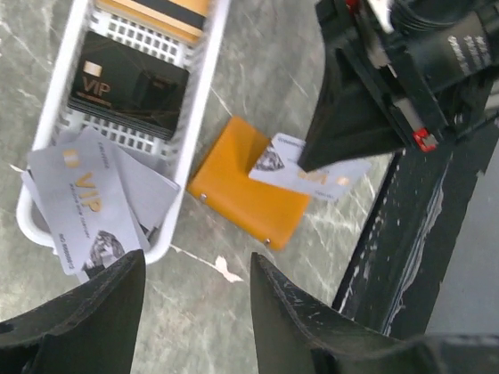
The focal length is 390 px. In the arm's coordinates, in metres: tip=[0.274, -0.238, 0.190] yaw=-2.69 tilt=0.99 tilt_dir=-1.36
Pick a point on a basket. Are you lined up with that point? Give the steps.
Basket: pixel (193, 58)
Going straight down, the gripper lands at: (132, 248)
Offset right in the image ≈ 0.044 m
Offset up in the image ≈ 0.160 m
Image right, in the arm's axes = (cos(yaw), sin(yaw)) = (cos(-2.69), sin(-2.69)) = (-0.900, -0.436)
Image up, in the arm's axes = (-sin(yaw), cos(yaw)) = (0.436, -0.900)
Move = offset right × image right + offset up × image up = 0.044 × (-0.900, -0.436) + 0.160 × (0.436, -0.900) = (0.030, -0.163) m
Goal = tip + move = (0.274, -0.238) + (0.030, -0.163) = (0.304, -0.401) m
Length of the move = √(0.030² + (-0.163)²) = 0.166 m
Lined up (within 0.02 m)? 0.166 ≥ 0.02, so no
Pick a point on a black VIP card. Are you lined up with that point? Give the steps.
Black VIP card: pixel (128, 85)
Going straight down, the gripper lands at: (132, 248)
Offset right in the image ≈ -0.010 m
Offset up in the image ≈ 0.128 m
Image right, in the arm's axes = (cos(yaw), sin(yaw)) = (cos(-2.69), sin(-2.69)) = (-0.900, -0.436)
Image up, in the arm's axes = (-sin(yaw), cos(yaw)) = (0.436, -0.900)
Move = offset right × image right + offset up × image up = -0.010 × (-0.900, -0.436) + 0.128 × (0.436, -0.900) = (0.065, -0.111) m
Goal = tip + move = (0.274, -0.238) + (0.065, -0.111) = (0.339, -0.349) m
Length of the move = √(0.065² + (-0.111)²) = 0.129 m
Lined up (within 0.02 m)? 0.129 ≥ 0.02, so no
